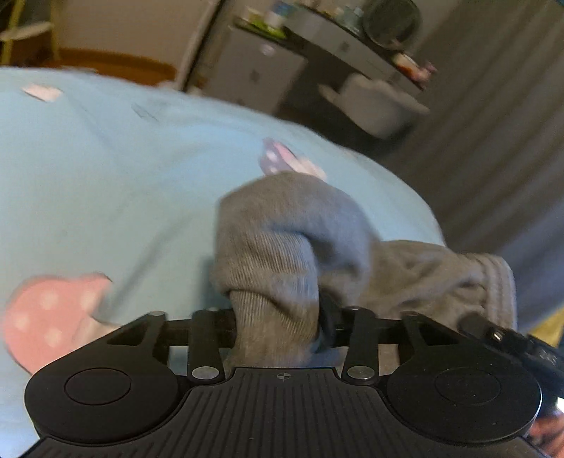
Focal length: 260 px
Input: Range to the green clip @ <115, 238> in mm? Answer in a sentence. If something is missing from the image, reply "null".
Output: null
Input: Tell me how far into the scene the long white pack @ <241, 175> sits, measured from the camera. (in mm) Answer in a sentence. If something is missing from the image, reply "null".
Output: null
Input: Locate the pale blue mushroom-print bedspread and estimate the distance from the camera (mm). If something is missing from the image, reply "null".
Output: <106, 183>, 225 mm
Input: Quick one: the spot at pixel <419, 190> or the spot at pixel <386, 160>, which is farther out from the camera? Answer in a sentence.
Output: Looking at the spot at pixel <386, 160> and the spot at pixel <419, 190>, the one further back is the spot at pixel <386, 160>.
